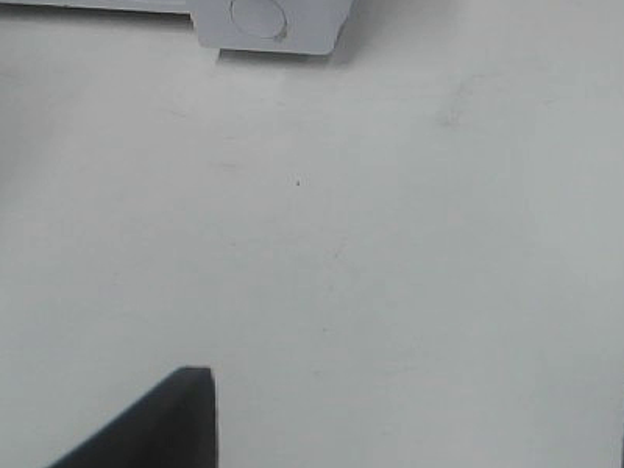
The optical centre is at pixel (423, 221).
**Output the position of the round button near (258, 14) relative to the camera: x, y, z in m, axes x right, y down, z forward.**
(-0.105, -0.130, 0.499)

